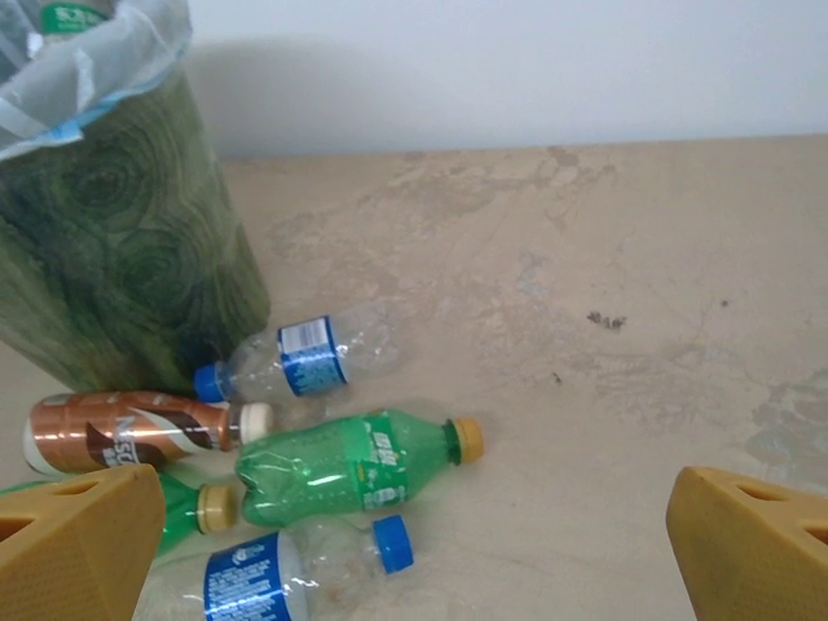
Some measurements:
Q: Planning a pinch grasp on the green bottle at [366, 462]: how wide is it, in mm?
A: 59 millimetres
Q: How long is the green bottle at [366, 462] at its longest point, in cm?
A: 15.3 centimetres
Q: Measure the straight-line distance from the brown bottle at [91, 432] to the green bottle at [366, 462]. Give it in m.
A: 0.197 metres
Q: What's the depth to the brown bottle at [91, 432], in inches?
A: 13.7 inches
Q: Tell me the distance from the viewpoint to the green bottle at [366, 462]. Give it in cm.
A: 31.5 centimetres
